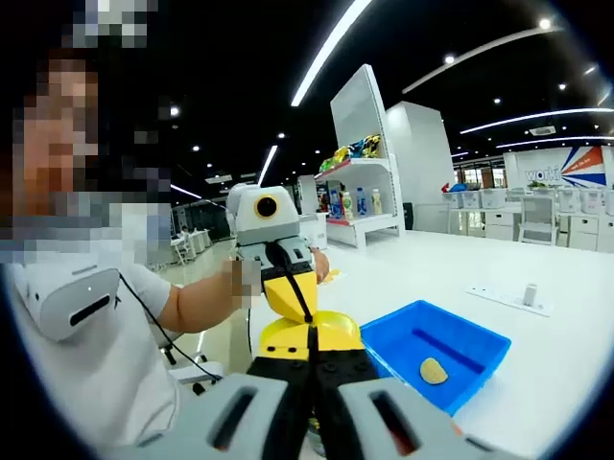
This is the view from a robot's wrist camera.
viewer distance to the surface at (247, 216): 22.7 cm
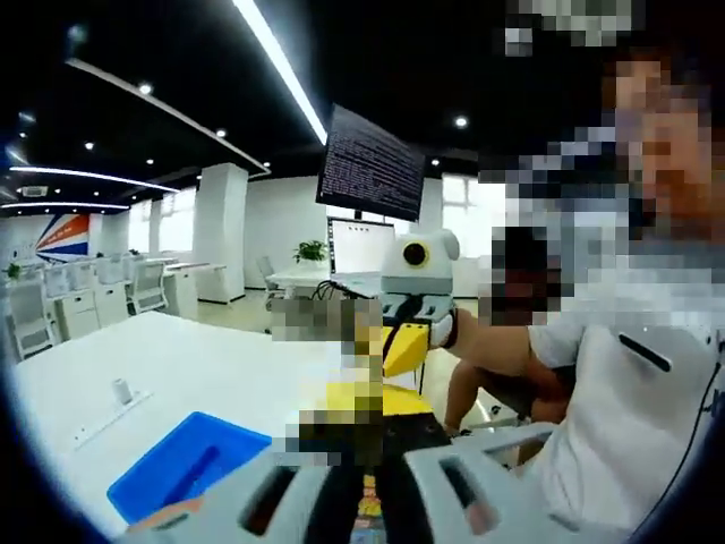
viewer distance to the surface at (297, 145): 360.1 cm
